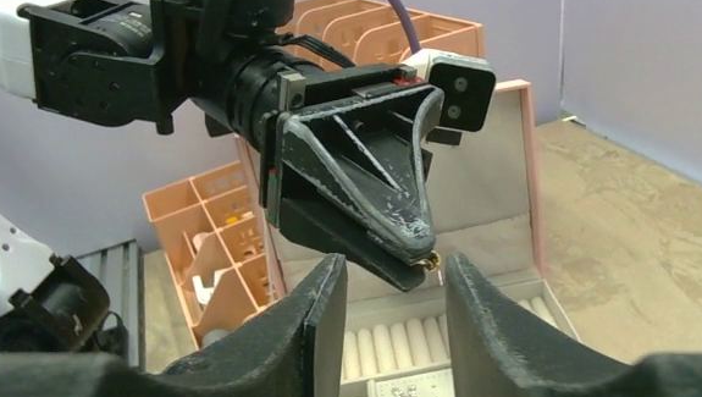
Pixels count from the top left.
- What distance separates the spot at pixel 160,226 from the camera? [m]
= 0.658
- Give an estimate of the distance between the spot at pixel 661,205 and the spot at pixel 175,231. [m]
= 0.605
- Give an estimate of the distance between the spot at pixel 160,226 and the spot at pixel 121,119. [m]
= 0.378
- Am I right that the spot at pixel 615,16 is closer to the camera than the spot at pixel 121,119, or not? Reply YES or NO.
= NO
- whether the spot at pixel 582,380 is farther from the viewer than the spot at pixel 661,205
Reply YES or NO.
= NO
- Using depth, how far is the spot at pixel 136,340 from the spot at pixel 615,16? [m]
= 0.770
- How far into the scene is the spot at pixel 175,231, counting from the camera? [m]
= 0.664
